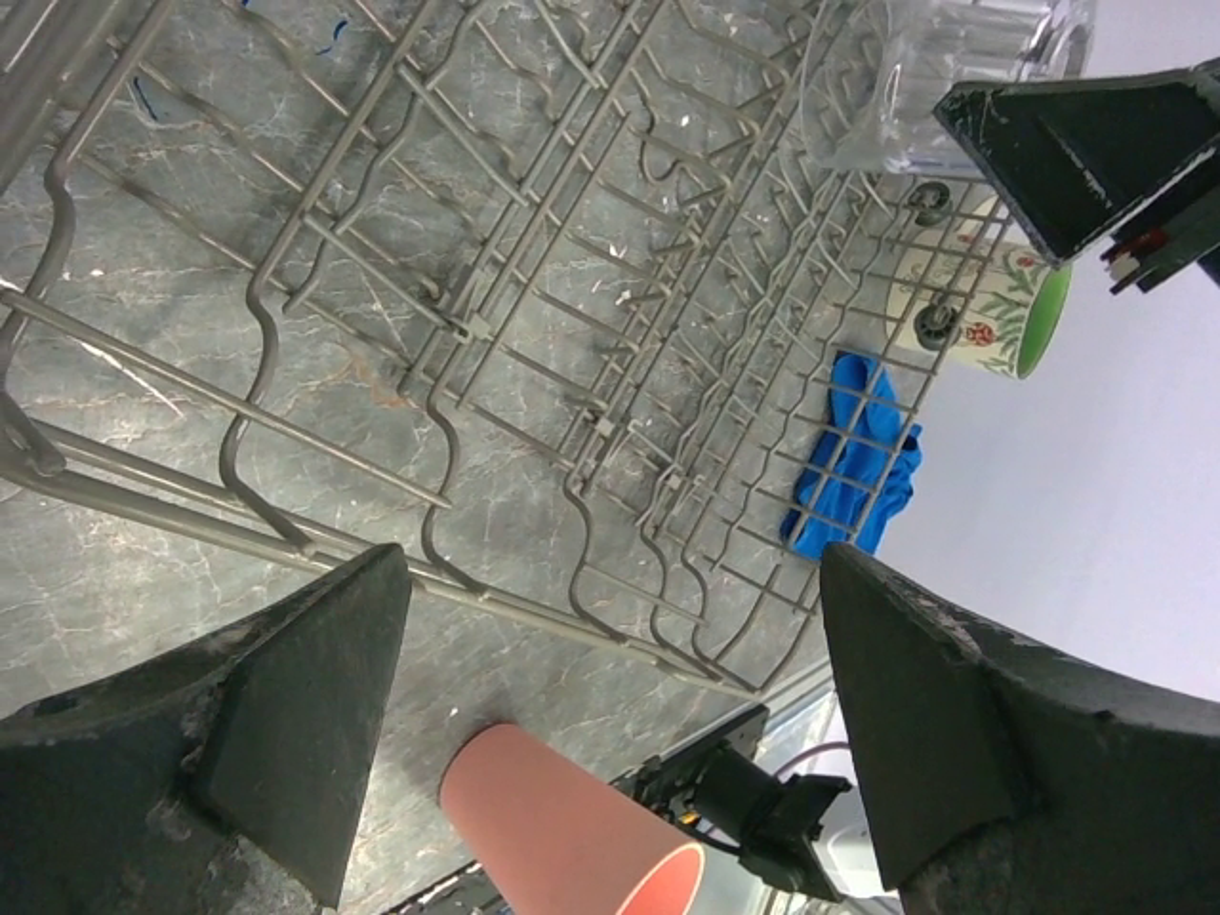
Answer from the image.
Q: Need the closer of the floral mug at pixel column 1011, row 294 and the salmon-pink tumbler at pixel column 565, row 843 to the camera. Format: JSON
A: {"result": "salmon-pink tumbler"}
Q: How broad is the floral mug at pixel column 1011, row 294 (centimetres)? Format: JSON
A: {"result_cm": 9.7}
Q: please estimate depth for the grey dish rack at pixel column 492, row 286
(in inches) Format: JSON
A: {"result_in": 11.9}
